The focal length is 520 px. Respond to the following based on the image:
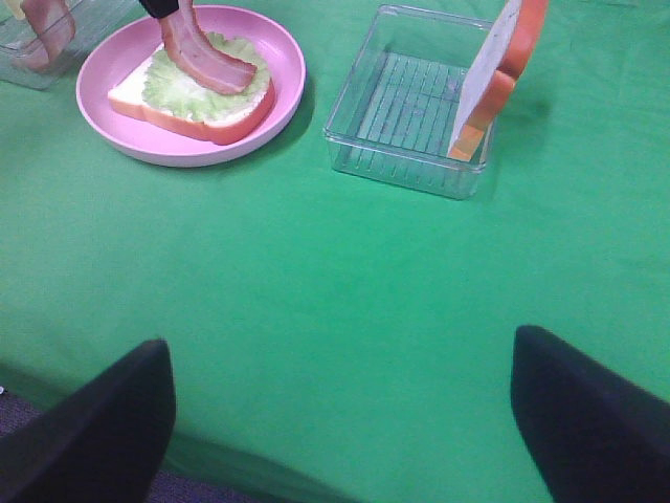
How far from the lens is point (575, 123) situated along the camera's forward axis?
49.0cm

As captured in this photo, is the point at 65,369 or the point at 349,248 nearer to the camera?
the point at 65,369

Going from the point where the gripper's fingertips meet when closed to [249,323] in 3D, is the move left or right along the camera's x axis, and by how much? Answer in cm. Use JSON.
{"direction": "left", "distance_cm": 6.0}

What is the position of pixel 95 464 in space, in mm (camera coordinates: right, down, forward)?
(-38, 37, 84)

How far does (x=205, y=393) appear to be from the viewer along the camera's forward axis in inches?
13.35

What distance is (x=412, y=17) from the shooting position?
523 millimetres

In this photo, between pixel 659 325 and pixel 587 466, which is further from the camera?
pixel 659 325

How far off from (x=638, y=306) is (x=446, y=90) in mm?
258

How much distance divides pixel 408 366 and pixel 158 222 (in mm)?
222

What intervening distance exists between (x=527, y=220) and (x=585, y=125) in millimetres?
136

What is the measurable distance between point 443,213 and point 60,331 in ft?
0.969

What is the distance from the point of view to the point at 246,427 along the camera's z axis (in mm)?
328

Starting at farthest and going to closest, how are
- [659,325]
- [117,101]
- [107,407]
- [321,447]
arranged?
[117,101] → [659,325] → [321,447] → [107,407]

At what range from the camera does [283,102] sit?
48.0 centimetres

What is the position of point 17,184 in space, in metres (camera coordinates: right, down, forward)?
(-0.261, -0.039, 0.435)

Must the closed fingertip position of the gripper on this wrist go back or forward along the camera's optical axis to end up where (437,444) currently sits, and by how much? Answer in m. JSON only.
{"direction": "forward", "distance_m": 0.201}

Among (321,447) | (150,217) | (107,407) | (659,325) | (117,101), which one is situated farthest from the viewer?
(117,101)

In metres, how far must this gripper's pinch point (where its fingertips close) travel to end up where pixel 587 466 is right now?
0.053

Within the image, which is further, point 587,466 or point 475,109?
point 475,109

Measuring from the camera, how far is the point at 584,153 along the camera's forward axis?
1.533 ft

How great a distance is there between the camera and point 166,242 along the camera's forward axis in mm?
405

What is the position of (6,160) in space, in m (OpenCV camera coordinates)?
(-0.279, -0.061, 0.450)

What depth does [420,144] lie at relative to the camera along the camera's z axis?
0.470m

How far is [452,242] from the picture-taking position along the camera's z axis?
408mm

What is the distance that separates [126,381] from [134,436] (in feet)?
0.038

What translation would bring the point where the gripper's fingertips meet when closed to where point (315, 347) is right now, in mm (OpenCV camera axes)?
(-13, 47, 237)

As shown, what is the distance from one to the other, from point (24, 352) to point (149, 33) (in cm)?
32.1
